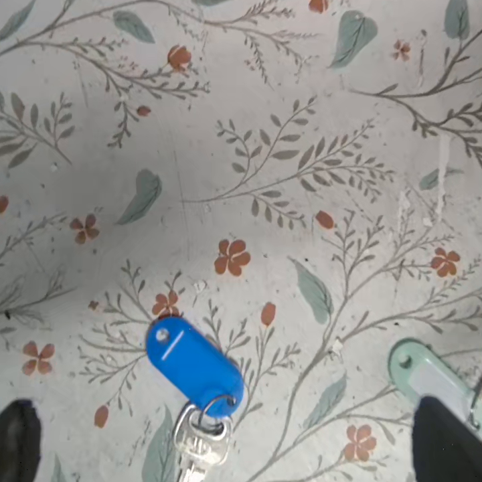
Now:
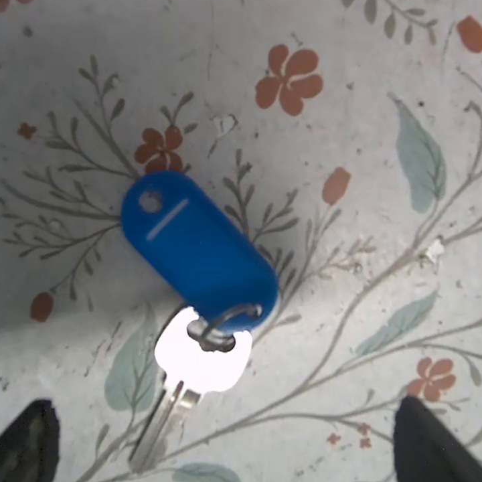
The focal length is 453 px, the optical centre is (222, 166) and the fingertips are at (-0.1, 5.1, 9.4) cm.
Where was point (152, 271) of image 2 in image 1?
[166, 381]
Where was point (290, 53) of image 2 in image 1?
[230, 243]
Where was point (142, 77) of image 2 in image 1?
[153, 267]
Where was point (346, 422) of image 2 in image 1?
out of view
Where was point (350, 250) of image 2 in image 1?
[285, 353]
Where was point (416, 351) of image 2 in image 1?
[343, 421]
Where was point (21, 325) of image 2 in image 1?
[89, 431]
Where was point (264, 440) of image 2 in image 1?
out of view
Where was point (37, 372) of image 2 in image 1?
[98, 466]
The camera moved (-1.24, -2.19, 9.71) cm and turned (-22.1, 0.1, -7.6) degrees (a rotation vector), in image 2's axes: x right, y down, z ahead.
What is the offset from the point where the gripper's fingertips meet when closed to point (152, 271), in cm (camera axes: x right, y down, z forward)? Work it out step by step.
Match in image 1: (166, 381)
Lens distortion: small, but non-square pixels can throw off triangulation
Depth by eye ≈ 12.0 cm
Right of the camera ≈ -1.9 cm
Down from the camera ≈ 2.6 cm
From the fingertips = (right, down, depth) - fingertips = (-1.9, 2.6, 12.0) - (-0.1, 5.1, 9.4) = (-1.8, -2.5, 2.6) cm
Would closing now pinch that exact spot? no
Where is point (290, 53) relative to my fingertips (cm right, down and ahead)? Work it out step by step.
Match in image 1: (230, 243)
Lens distortion: small
Corrected for the turn = (230, 243) rotated by (22.1, -0.1, 7.6) degrees = (231, 67)
Parallax in x = 231 - 290 = -59 px
Pixels from centre = 231 - 222 = 9 px
Depth = (focal length · move right - pixels from centre · move ahead) / parallax = (453 · (-1.24) - 9 · 9.71) / (-59) = (-561.72 - 87.39) / (-59) = -649.11 / (-59) = 11.0 cm
Right of the camera ≈ 1.7 cm
Down from the camera ≈ -2.6 cm
From the fingertips = (right, down, depth) - fingertips = (1.7, -2.6, 11.0) - (-0.1, 5.1, 9.4) = (1.8, -7.7, 1.6) cm
Would closing now pinch that exact spot? no
